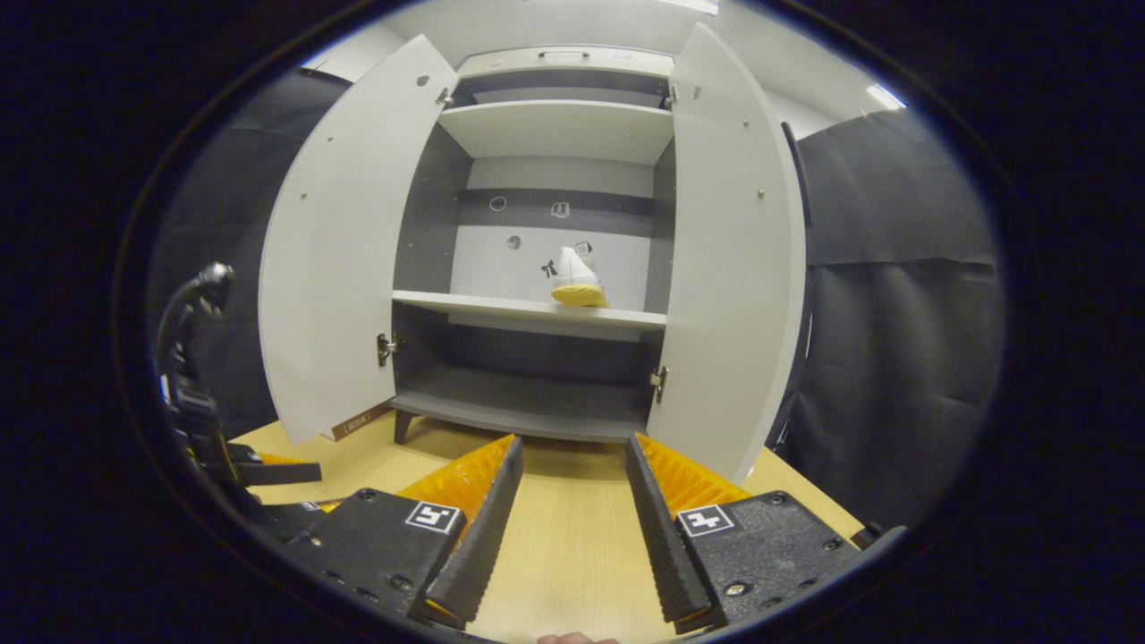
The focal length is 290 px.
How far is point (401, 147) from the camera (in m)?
0.319
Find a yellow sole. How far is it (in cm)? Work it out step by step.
Position in the image: (578, 293)
Edge pixels: (551, 292), (604, 296)
Span in pixels = sqrt((604 - 551)^2 + (296 - 292)^2) = 53 px
Real span ≈ 7.1 cm
Depth = focal length * real span / span in pixels = 290 * 7.1 / 53 = 38.8 cm
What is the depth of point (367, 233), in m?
0.319
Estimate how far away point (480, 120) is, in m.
0.432
